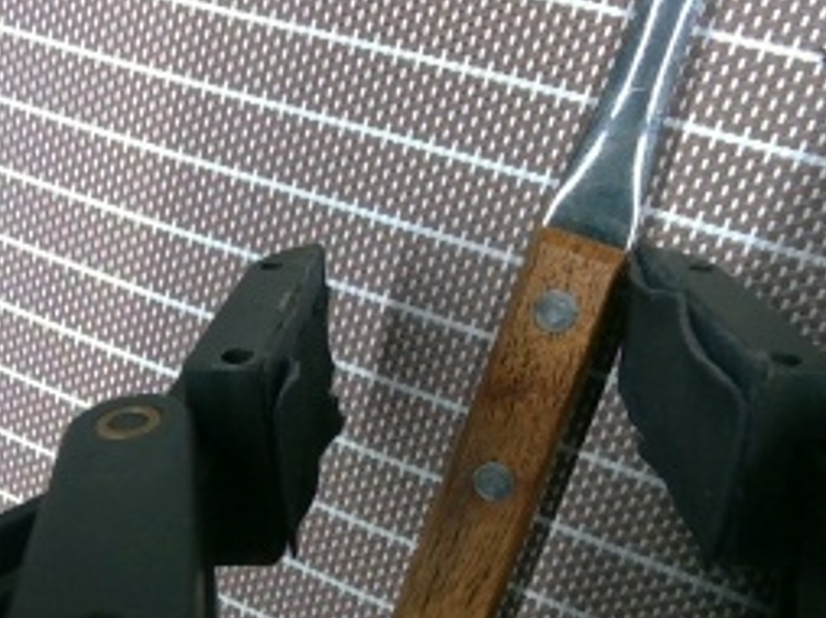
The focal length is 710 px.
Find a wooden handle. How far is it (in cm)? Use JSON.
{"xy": [473, 535], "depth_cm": 10.8}
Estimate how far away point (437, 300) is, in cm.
11.5
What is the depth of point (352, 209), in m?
0.12
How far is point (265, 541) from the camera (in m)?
0.08
